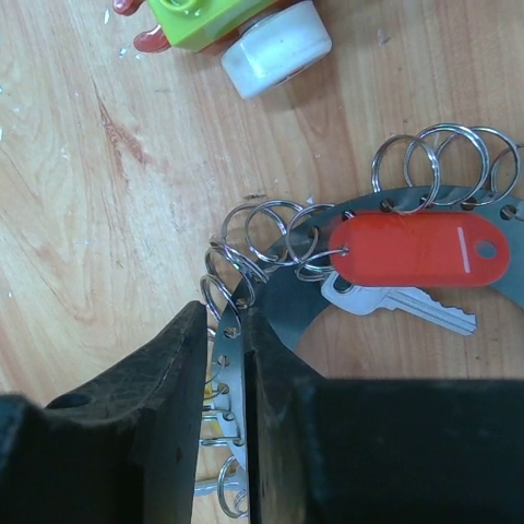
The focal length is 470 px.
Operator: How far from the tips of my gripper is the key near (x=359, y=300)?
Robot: ~43 millimetres
